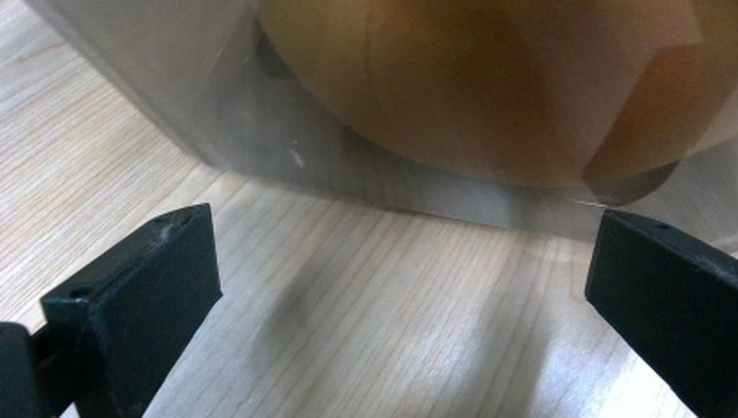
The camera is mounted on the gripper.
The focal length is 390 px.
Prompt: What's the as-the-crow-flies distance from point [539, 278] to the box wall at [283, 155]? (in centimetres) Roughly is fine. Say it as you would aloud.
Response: nine centimetres

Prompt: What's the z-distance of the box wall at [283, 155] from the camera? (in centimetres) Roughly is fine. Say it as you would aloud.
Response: fourteen centimetres

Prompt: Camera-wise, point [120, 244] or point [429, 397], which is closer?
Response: point [120, 244]

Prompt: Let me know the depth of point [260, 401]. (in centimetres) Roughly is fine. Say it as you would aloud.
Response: ten centimetres

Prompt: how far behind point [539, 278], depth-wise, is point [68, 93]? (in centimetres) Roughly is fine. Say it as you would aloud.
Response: three centimetres

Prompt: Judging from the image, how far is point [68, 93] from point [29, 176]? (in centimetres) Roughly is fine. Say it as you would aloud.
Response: four centimetres

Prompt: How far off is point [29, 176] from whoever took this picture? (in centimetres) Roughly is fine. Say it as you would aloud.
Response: fourteen centimetres

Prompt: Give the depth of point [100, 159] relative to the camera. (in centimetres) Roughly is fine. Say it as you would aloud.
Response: fourteen centimetres

